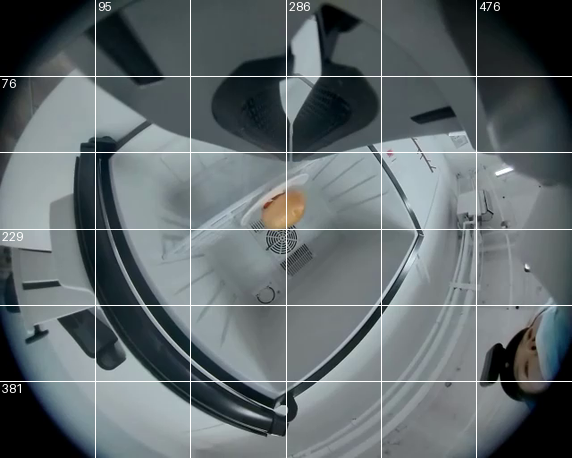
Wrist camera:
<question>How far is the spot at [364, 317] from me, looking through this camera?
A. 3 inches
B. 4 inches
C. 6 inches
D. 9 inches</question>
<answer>C. 6 inches</answer>
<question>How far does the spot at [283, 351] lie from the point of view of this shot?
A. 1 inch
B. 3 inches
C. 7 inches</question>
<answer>C. 7 inches</answer>
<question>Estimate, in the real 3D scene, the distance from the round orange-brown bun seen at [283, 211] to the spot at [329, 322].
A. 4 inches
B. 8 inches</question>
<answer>B. 8 inches</answer>
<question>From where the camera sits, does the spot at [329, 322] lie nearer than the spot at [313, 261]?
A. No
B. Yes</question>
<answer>B. Yes</answer>
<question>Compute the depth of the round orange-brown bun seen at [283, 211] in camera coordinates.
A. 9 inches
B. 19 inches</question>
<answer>A. 9 inches</answer>
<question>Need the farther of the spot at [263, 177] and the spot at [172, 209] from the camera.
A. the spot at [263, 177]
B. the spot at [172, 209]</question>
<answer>A. the spot at [263, 177]</answer>
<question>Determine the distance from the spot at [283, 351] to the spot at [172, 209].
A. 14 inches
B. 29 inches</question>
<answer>A. 14 inches</answer>
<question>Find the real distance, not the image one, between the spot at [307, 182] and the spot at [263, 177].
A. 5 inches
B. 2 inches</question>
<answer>A. 5 inches</answer>
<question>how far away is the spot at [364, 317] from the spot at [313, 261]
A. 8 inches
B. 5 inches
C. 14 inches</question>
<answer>A. 8 inches</answer>
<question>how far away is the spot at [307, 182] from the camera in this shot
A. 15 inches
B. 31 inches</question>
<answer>A. 15 inches</answer>
